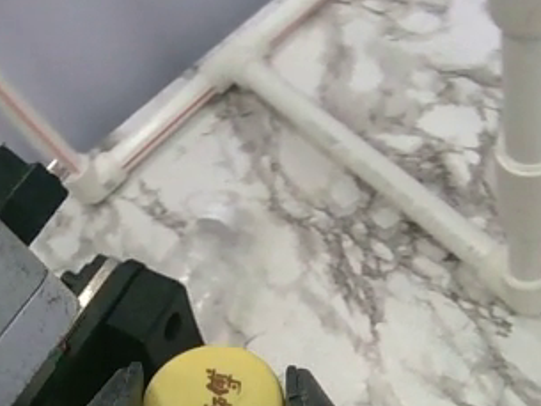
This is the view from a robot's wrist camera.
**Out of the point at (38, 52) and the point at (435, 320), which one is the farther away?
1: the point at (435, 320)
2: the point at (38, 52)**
2

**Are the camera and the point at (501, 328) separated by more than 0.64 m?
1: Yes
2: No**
2

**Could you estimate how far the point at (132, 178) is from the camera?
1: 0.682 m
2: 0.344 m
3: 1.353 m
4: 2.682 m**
1

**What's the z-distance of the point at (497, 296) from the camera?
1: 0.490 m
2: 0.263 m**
1

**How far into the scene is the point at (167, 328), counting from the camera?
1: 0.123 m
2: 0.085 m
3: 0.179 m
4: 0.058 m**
3

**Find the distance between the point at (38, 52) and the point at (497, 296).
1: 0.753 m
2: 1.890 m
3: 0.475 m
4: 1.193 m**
3

